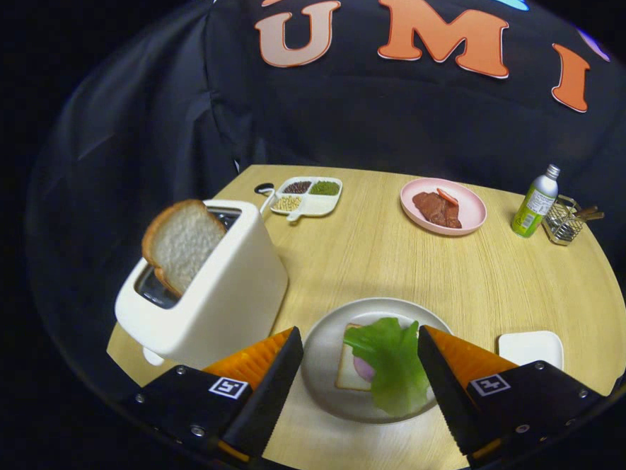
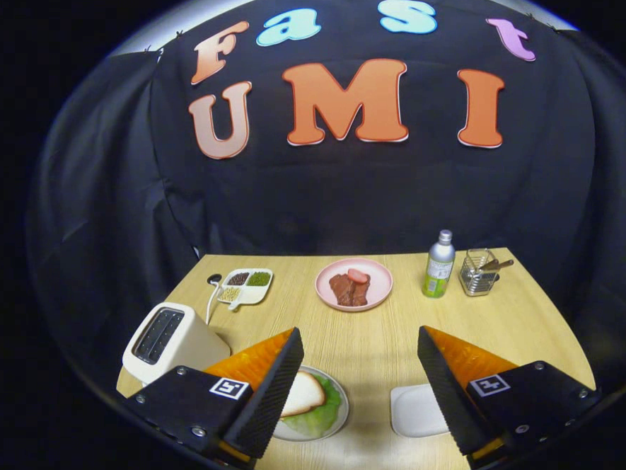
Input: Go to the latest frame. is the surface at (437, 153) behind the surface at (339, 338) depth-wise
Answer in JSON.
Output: {"value": true}
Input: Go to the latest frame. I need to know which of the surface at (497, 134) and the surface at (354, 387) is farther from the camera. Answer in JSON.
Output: {"value": "surface at (497, 134)"}
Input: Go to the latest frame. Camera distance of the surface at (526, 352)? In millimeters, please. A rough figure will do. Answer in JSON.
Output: {"value_mm": 258}
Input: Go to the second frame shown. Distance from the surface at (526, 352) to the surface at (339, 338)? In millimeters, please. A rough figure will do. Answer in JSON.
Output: {"value_mm": 423}
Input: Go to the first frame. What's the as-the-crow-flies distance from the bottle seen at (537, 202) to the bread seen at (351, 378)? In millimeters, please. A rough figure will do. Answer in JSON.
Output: {"value_mm": 500}
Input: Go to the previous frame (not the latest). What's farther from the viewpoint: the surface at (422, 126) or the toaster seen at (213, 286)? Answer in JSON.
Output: {"value": "surface at (422, 126)"}
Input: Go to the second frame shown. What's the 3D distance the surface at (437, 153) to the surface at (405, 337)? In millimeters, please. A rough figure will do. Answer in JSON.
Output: {"value_mm": 586}
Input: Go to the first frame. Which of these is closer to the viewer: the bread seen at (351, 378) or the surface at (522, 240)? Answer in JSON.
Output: {"value": "bread seen at (351, 378)"}
